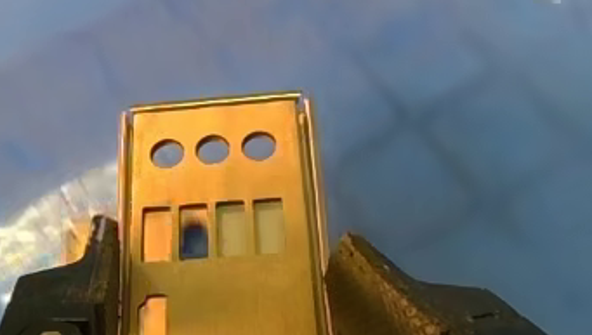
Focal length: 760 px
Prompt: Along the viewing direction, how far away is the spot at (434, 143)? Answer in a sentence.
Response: That's 21.4cm.

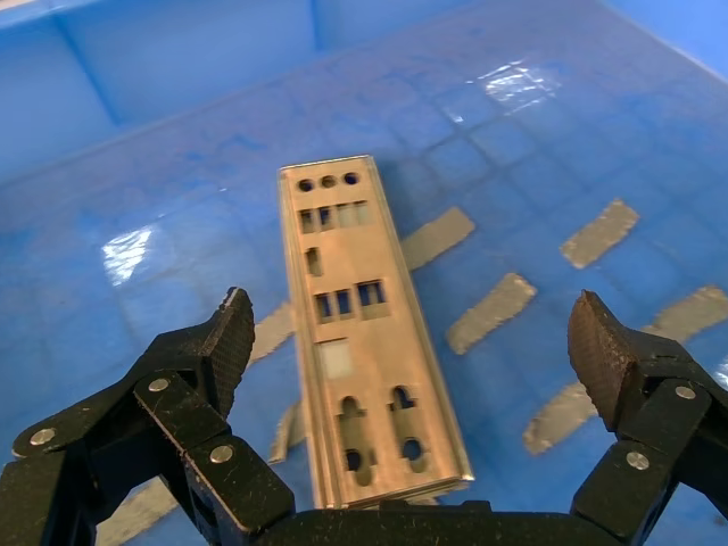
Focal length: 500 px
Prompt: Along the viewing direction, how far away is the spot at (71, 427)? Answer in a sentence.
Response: That's 9.7cm.

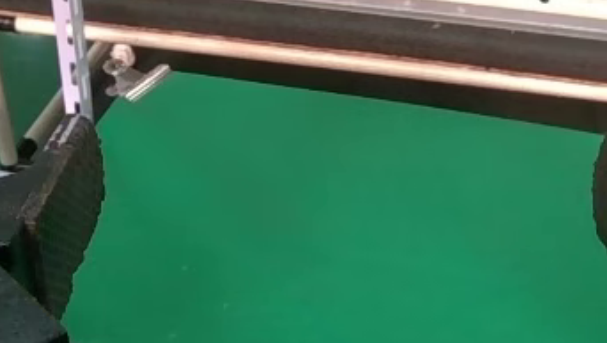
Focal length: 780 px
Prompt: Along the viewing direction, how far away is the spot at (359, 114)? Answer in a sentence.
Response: That's 79.7cm.

